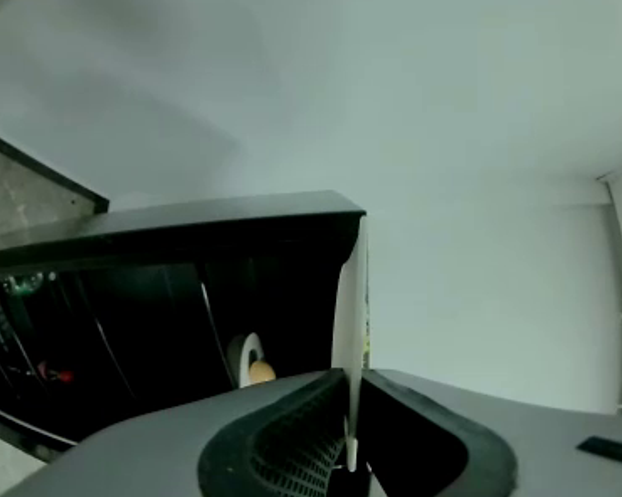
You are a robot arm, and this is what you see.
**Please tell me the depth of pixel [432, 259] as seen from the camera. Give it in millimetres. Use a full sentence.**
From the lens, pixel [432, 259] is about 977 millimetres away.

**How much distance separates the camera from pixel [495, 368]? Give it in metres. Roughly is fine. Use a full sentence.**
In this image, the depth of pixel [495, 368] is roughly 0.88 metres.

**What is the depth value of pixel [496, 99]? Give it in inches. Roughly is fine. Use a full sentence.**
Pixel [496, 99] is at a depth of 21 inches.

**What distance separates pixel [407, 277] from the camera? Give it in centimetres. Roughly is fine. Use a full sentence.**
Looking through the camera, pixel [407, 277] is about 98 centimetres away.

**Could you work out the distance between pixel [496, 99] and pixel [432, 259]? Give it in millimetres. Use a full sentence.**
The segment joining pixel [496, 99] and pixel [432, 259] has a length of 647 millimetres.

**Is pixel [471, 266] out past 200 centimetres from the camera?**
No.

